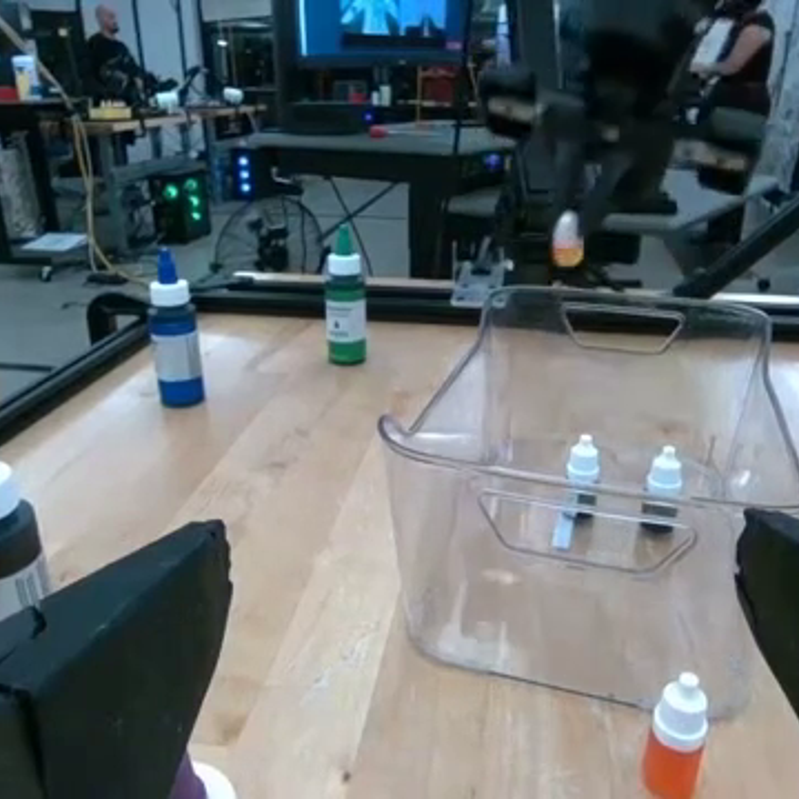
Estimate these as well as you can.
Question: The container at (591, 620): lateral and vertical shift needed to align the TCP, in m?
Answer: 0.059 right / 0.117 down

Question: In order to align with the orange bottle at (680, 713), should the arm translate left or right?
Answer: right

Question: In the picture from the camera on the wrist, what's the up/down difference between the orange bottle at (680, 713) and the gripper's direction line, in m?
Answer: 0.119 down

Question: What is the forward (approach-axis) distance from the jaw tips to the orange bottle at (680, 713), in m? Number only.
Answer: 0.090

